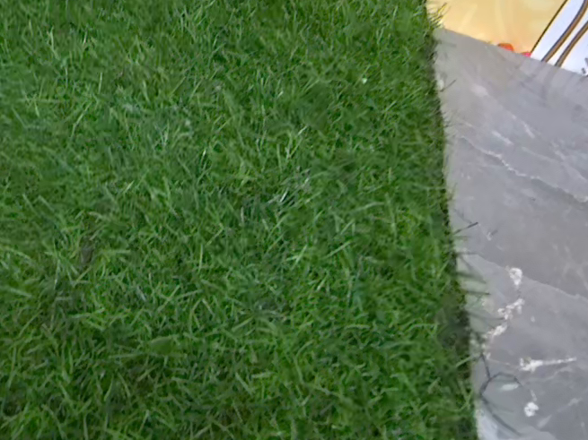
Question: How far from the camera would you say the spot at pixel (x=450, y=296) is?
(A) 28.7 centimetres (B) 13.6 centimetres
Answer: (A) 28.7 centimetres

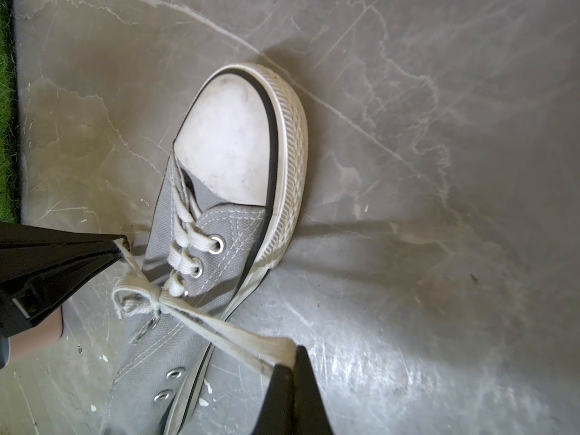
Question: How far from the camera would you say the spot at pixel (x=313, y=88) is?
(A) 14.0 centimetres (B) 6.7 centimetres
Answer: (A) 14.0 centimetres

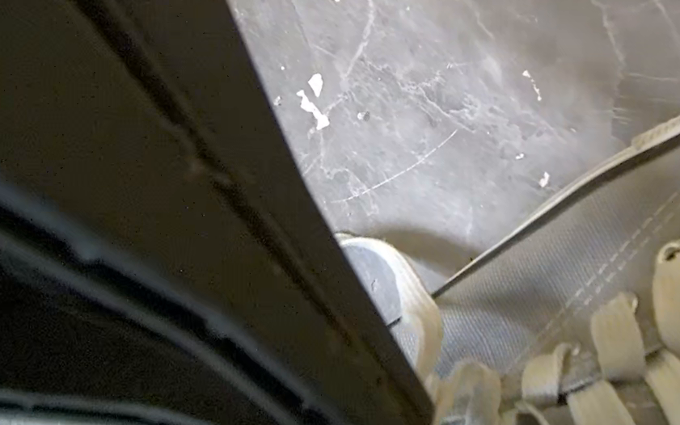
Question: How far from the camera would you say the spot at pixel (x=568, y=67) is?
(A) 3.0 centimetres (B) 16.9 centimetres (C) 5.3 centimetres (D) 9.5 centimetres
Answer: (B) 16.9 centimetres

